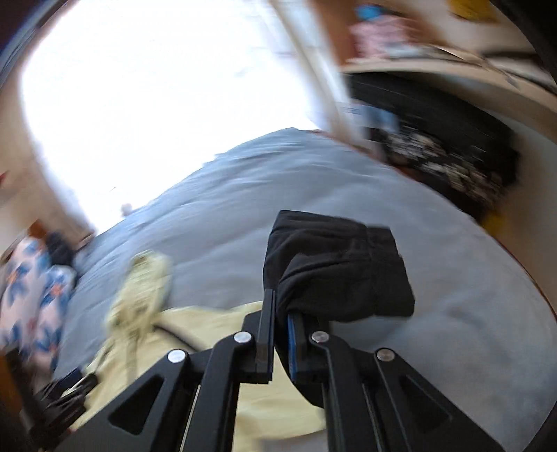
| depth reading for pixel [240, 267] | 44.4 centimetres. |
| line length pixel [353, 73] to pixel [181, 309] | 109.5 centimetres. |
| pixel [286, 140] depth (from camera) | 85.0 centimetres. |
